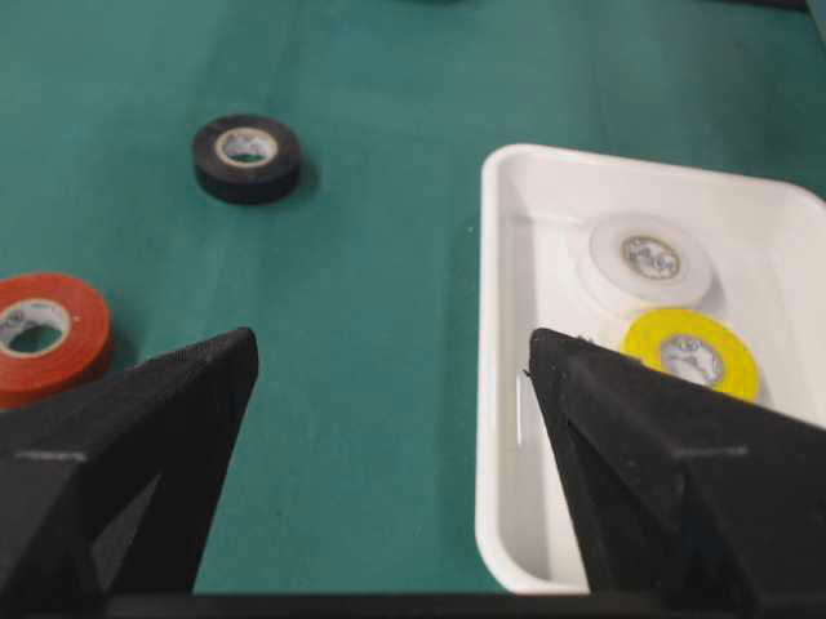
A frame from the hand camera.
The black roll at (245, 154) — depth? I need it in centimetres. 52.8 centimeters
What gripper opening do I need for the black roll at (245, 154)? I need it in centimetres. 6.3 centimeters
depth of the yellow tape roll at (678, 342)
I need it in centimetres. 45.9 centimeters
